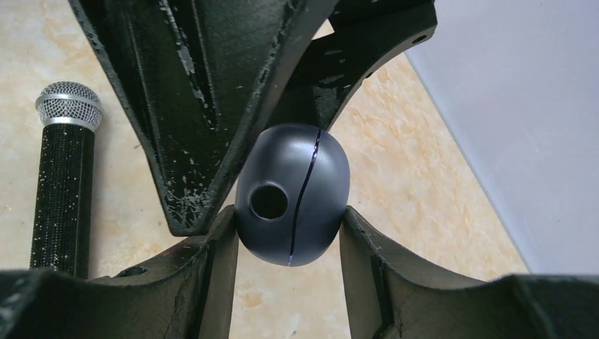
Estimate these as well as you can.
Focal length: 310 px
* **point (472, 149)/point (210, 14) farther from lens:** point (472, 149)
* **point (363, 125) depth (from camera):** 46.4 centimeters
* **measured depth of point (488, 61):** 47.5 centimeters
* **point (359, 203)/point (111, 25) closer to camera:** point (111, 25)
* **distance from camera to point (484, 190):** 53.2 centimeters
